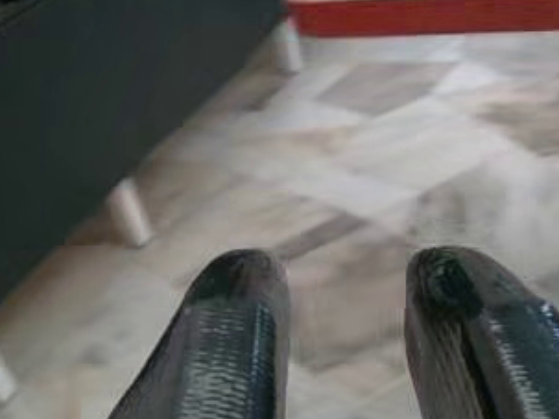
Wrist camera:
How far from the camera would you say the surface at (x=253, y=264) is?
Options: 2.3 inches | 1.2 inches | 1.7 inches | 3.3 inches
Answer: 3.3 inches
What's the depth to the surface at (x=229, y=368)?
Options: 2.6 inches | 1.4 inches | 0.7 inches | 4.8 inches
Answer: 2.6 inches
In this picture, how far from the camera is the surface at (x=395, y=0)?
Options: 13.1 inches | 24.9 inches
Answer: 13.1 inches
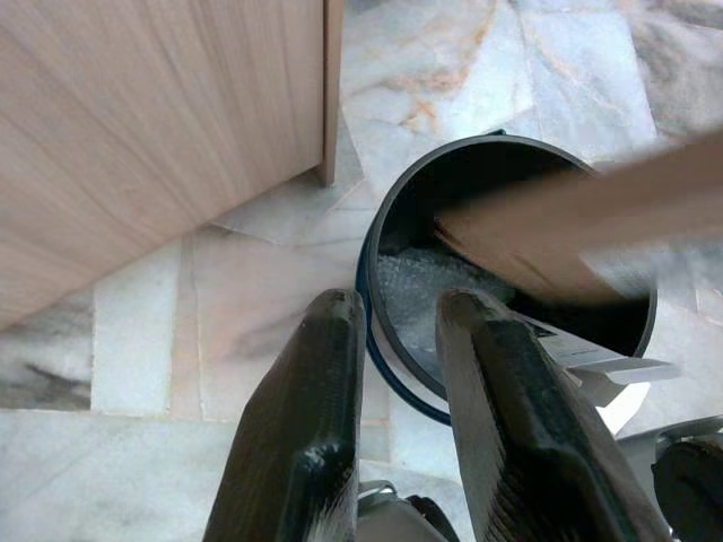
How far from the camera would you say the surface at (x=628, y=62) is?
Options: 67.3 inches | 35.2 inches
Answer: 35.2 inches
What's the depth to the surface at (x=153, y=392)?
Options: 14.7 inches | 26.3 inches | 47.0 inches
Answer: 26.3 inches
In this picture, how far from the camera is the surface at (x=158, y=29)?
Options: 12.4 inches | 6.5 inches | 3.5 inches
Answer: 12.4 inches
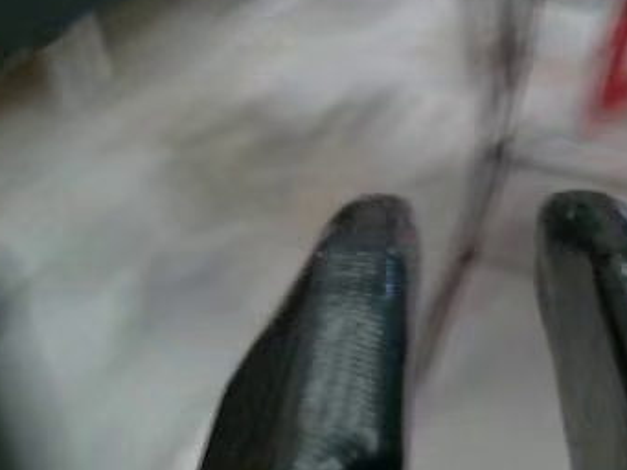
How far from the camera would you say the surface at (x=346, y=215) is?
Options: 11.3 inches | 6.4 inches | 19.8 inches | 3.6 inches
Answer: 3.6 inches
What's the depth to the surface at (x=17, y=434)?
Options: 17.2 inches | 34.7 inches
Answer: 34.7 inches
In this picture, how far from the camera is the surface at (x=8, y=445)?
Options: 65.6 inches | 243.1 inches | 34.1 inches | 126.3 inches
Answer: 34.1 inches
